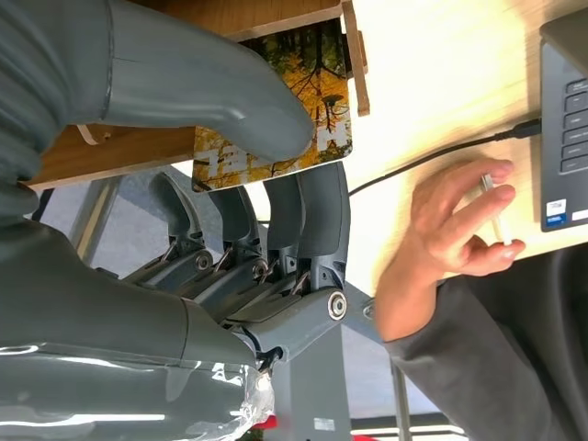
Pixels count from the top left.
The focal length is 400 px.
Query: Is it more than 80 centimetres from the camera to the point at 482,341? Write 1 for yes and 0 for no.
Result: 0
